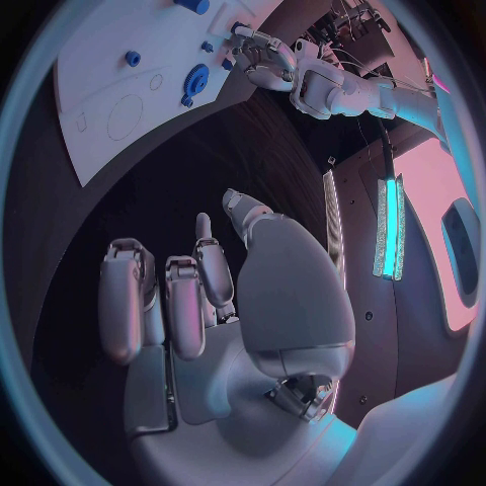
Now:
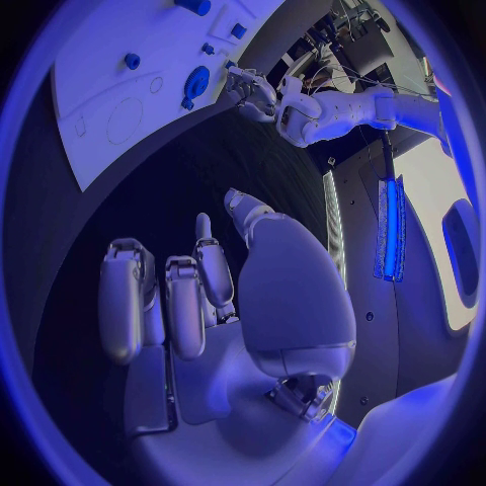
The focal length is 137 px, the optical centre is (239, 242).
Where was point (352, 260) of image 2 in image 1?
[352, 260]
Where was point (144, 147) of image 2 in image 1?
[144, 144]
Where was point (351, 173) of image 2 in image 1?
[351, 173]
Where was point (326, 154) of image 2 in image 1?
[327, 153]
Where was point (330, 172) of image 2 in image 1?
[330, 171]
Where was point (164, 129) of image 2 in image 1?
[164, 126]
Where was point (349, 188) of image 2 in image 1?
[349, 188]
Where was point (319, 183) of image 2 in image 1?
[319, 183]
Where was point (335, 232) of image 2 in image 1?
[335, 231]
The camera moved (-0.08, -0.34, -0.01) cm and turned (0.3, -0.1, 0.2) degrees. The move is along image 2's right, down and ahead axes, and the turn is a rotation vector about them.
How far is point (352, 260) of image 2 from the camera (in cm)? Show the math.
In image 1: (352, 260)
Lens distortion: too large to triangulate
Depth ≈ 128.2 cm
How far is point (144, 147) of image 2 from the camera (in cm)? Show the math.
In image 1: (144, 144)
Lens distortion: too large to triangulate
Depth ≈ 21.9 cm
